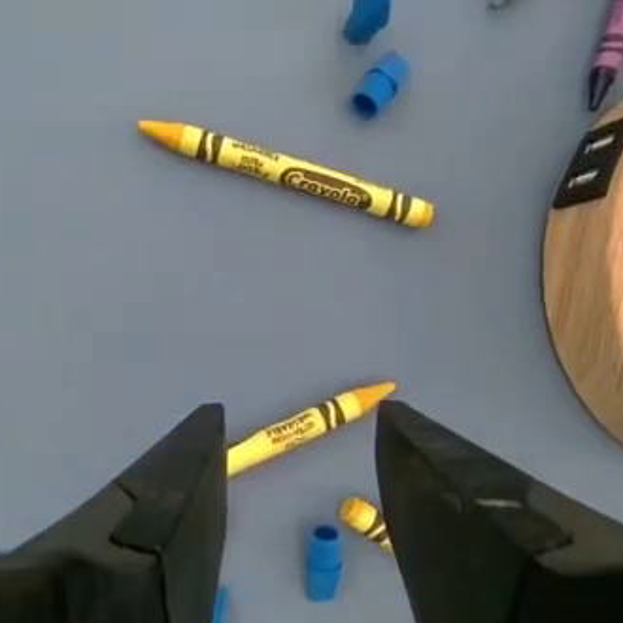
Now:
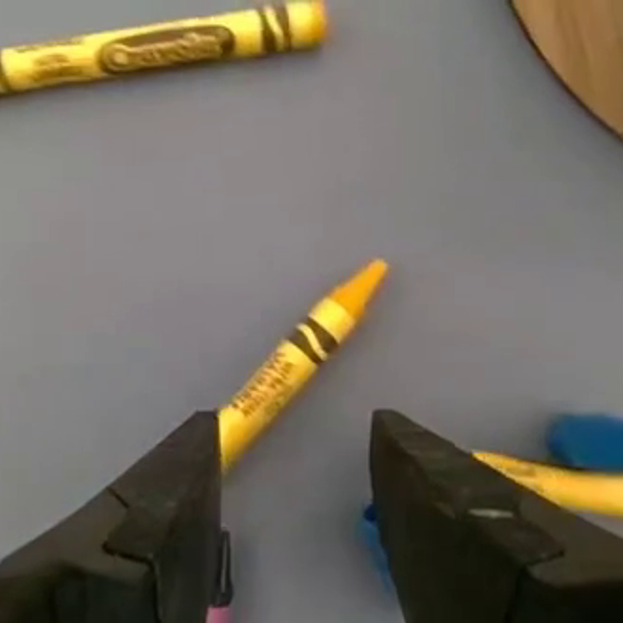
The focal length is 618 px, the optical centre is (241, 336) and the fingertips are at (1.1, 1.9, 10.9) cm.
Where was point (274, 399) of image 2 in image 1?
[293, 440]
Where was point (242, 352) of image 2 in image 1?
[285, 402]
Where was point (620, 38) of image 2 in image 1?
[588, 321]
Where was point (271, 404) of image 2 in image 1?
[290, 443]
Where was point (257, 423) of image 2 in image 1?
[276, 451]
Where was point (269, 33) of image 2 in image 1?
[393, 207]
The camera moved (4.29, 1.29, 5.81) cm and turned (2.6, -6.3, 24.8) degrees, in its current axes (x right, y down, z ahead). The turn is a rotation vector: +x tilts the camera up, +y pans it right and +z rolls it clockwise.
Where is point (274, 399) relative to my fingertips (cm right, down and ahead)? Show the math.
In image 1: (293, 440)
Lens distortion: small
With the camera's turn undone = (293, 440) rotated by (-2.6, 6.3, -24.8) degrees = (407, 423)
Shift in x = 407 - 274 = 133 px
Pixels from centre = 407 - 241 = 166 px
Depth = (focal length * move right - pixels from centre * move ahead) / shift = (618 * 4.29 - 166 * 5.81) / 133 = (2651.22 - 964.46) / 133 = 1686.76 / 133 = 12.7 cm
Right of the camera = (x - centre x) * depth / focal length = (274 - 241) * 12.7 / 618 = 0.7 cm
Down from the camera = (y - centre y) * depth / focal length = (399 - 336) * 12.7 / 618 = 1.3 cm
Offset = (right, down, depth) - fingertips = (0.7, 1.3, 12.7) - (1.1, 1.9, 10.9) = (-0.4, -0.6, 1.8) cm
Would the fingertips close on that exact spot? no
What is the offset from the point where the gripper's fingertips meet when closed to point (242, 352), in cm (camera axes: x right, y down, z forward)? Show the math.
In image 1: (285, 402)
Lens distortion: small
With the camera's turn undone = (285, 402) rotated by (-2.6, 6.3, -24.8) degrees = (383, 391)
Shift in x = 383 - 242 = 141 px
Pixels from centre = 383 - 241 = 142 px
Depth = (focal length * move right - pixels from centre * move ahead) / shift = (618 * 4.29 - 142 * 5.81) / 141 = (2651.22 - 825.02) / 141 = 1826.2 / 141 = 13.0 cm
Right of the camera = (x - centre x) * depth / focal length = (242 - 241) * 13.0 / 618 = 0.0 cm
Down from the camera = (y - centre y) * depth / focal length = (352 - 336) * 13.0 / 618 = 0.3 cm
Offset = (right, down, depth) - fingertips = (0.0, 0.3, 13.0) - (1.1, 1.9, 10.9) = (-1.1, -1.6, 2.1) cm
Would the fingertips close on that exact spot? no
